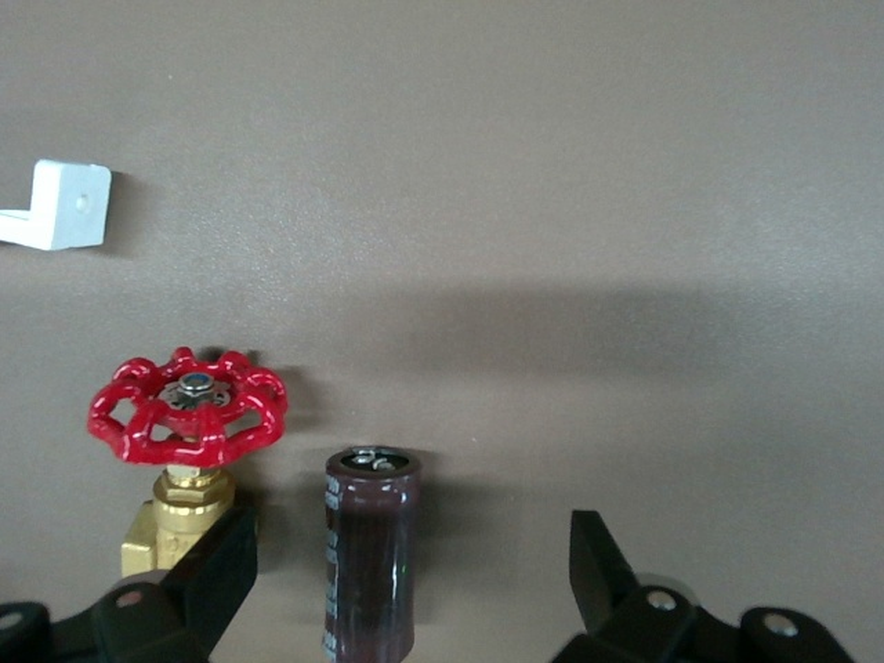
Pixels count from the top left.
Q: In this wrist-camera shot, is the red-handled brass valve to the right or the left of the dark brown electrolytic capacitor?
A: Left
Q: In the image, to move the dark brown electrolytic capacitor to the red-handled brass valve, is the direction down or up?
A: Up
